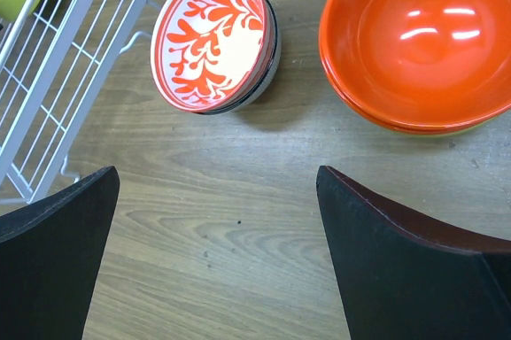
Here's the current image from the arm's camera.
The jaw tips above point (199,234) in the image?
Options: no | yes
yes
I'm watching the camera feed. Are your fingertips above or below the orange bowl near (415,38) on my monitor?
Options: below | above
below
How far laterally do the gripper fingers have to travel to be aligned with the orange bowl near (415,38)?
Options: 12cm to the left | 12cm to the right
12cm to the right
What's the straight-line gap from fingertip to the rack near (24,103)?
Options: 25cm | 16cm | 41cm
25cm
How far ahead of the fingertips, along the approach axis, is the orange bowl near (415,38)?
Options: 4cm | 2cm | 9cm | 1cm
9cm
